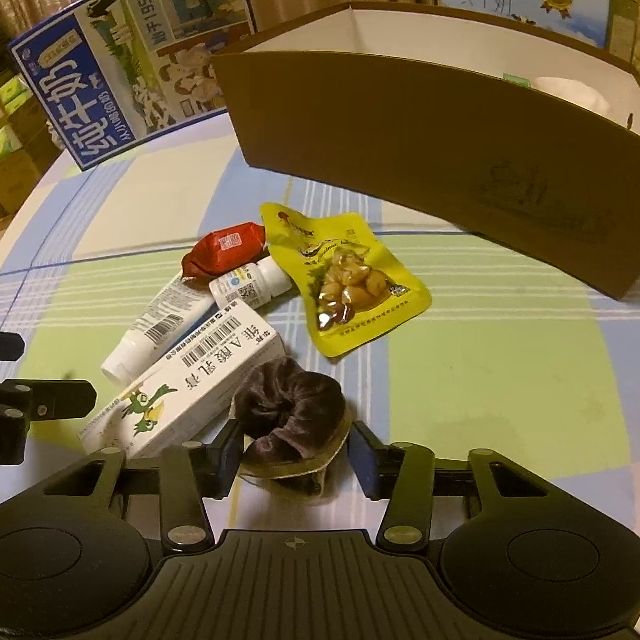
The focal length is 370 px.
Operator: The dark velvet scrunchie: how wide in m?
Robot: About 0.045 m.
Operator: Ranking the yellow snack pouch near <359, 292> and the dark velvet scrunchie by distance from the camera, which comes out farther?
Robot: The yellow snack pouch.
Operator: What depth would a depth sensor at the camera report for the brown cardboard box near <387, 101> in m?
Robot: About 0.186 m.
